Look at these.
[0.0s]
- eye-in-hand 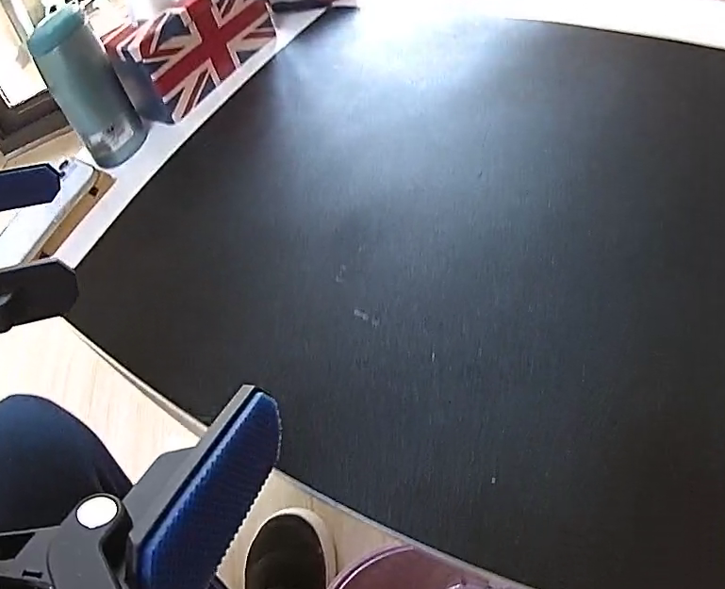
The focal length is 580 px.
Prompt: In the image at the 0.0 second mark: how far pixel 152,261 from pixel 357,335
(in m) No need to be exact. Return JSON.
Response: {"result_m": 0.20}

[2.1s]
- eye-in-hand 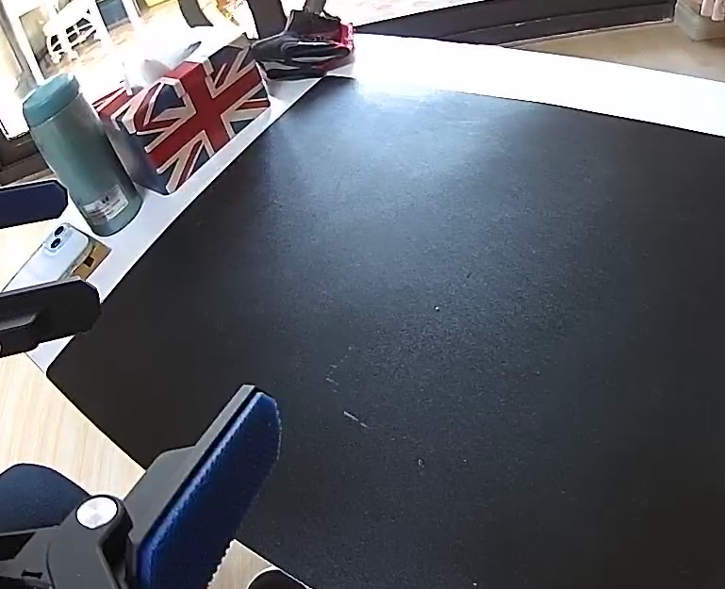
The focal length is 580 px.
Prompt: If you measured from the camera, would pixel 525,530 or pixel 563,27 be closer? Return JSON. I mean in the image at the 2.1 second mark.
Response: {"result": "pixel 525,530"}

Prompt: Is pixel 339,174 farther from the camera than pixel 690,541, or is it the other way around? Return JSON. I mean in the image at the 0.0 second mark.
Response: {"result": "pixel 339,174"}

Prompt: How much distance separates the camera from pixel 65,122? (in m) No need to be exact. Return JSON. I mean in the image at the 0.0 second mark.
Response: {"result_m": 1.68}

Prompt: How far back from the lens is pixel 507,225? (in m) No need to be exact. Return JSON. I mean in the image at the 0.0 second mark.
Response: {"result_m": 0.35}

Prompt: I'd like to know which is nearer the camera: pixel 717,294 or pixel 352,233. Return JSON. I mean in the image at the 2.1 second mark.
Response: {"result": "pixel 717,294"}

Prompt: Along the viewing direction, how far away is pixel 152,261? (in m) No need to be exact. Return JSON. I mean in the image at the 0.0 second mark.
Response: {"result_m": 0.44}

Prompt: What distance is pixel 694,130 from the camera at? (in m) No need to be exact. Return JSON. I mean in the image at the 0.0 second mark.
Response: {"result_m": 0.35}

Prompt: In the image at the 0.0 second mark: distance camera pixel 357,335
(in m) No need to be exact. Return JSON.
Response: {"result_m": 0.34}

